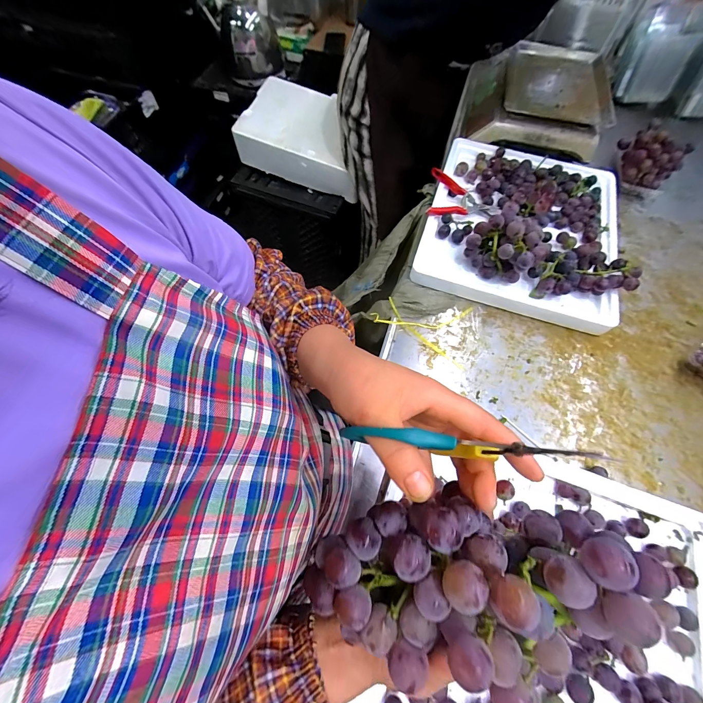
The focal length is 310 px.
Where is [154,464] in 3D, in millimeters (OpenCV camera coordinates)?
(-105, 60, 166)

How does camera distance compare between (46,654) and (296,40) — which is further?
(296,40)

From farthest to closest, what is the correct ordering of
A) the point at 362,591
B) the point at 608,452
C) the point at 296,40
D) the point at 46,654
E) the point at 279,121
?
1. the point at 296,40
2. the point at 279,121
3. the point at 608,452
4. the point at 362,591
5. the point at 46,654

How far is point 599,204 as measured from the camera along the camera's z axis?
67.0 cm

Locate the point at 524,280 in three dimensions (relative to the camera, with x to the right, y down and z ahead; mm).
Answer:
(344, -140, 616)

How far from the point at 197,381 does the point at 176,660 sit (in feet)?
0.485

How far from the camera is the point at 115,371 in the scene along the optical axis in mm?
160

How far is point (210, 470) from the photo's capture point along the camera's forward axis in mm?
192

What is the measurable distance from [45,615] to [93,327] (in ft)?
0.417

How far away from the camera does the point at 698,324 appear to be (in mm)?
583

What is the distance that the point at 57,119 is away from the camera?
0.161 m

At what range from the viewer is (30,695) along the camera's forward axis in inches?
4.80

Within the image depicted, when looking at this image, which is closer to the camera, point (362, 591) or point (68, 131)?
point (68, 131)

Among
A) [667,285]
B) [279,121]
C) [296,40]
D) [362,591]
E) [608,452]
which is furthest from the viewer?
[296,40]

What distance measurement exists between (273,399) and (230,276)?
117 millimetres

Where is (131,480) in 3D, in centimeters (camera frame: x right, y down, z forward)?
(-11.3, 6.6, 15.9)

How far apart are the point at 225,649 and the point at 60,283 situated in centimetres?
22.4

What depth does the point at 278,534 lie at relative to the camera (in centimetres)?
22.5

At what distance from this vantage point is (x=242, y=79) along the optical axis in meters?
1.238

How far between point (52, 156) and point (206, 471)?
18.5 centimetres

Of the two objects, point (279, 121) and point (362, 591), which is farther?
point (279, 121)

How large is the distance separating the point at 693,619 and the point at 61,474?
667 mm

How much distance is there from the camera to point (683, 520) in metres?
0.430
